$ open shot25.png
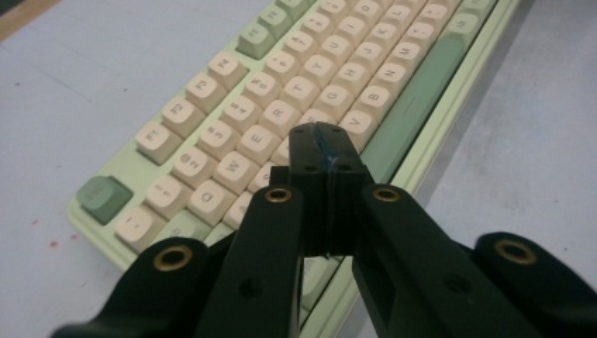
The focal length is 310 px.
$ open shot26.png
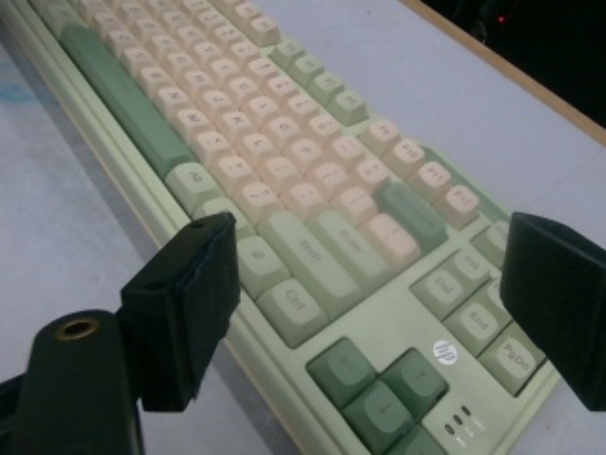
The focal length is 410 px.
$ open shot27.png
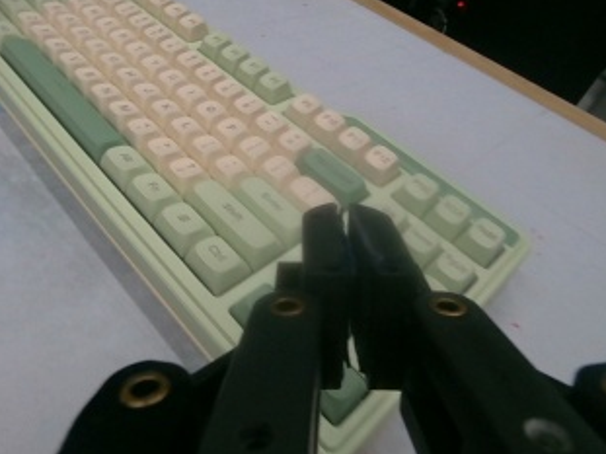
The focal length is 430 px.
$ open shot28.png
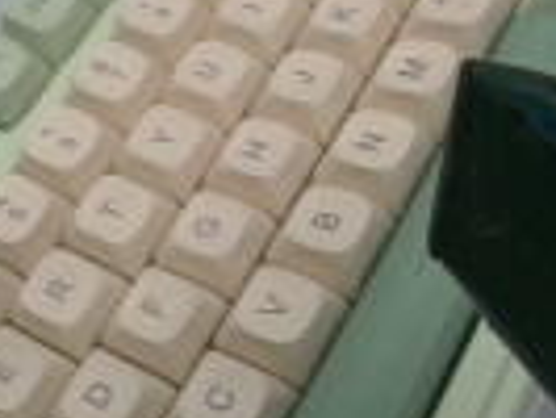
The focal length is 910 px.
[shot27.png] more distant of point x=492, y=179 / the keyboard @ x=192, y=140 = point x=492, y=179
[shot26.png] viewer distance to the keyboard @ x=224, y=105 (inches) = 8.5
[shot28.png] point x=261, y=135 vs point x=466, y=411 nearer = point x=466, y=411
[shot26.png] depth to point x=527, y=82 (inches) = 17.7
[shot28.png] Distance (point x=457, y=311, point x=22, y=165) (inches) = 3.5
